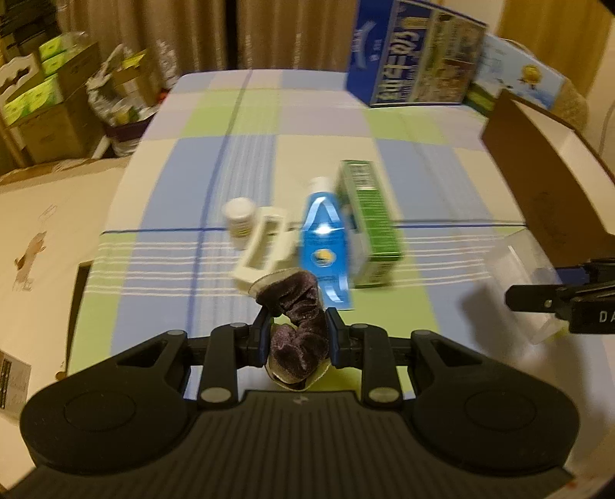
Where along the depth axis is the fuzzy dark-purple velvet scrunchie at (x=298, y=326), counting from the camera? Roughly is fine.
14 cm
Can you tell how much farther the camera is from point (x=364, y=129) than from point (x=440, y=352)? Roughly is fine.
34 cm
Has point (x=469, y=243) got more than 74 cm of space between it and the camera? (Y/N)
N
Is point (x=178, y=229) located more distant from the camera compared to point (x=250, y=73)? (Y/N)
N
